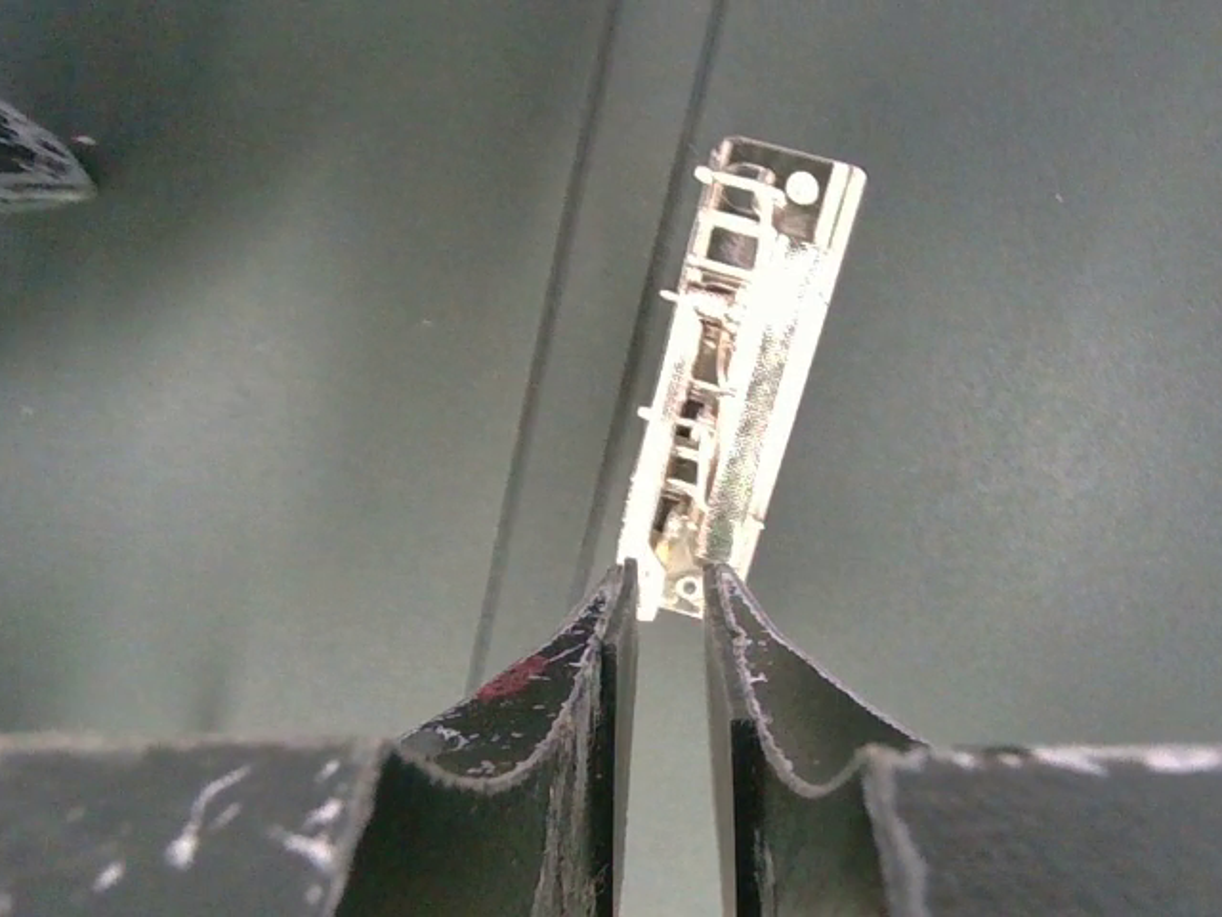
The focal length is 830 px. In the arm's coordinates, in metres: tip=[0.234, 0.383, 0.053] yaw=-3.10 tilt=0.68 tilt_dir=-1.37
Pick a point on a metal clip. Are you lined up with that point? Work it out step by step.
Metal clip: pixel (778, 205)
Where the gripper would land if lowered straight down: (691, 527)
Error right in the image ≈ 0.017 m
Error up in the image ≈ 0.068 m
Image right, in the arm's axes = (cos(yaw), sin(yaw)) = (cos(-3.10), sin(-3.10)) = (-0.999, -0.042)
Image up, in the arm's axes = (-sin(yaw), cos(yaw)) = (0.042, -0.999)
Move = error right * image right + error up * image up = 0.017 * (-0.999, -0.042) + 0.068 * (0.042, -0.999) = (-0.014, -0.069) m
New position = tip + move = (0.234, 0.383) + (-0.014, -0.069) = (0.220, 0.314) m
Distance to move = sqrt((-0.014)^2 + (-0.069)^2) = 0.070 m
Lined up (within 0.02 m)? 0.070 >= 0.02, so no
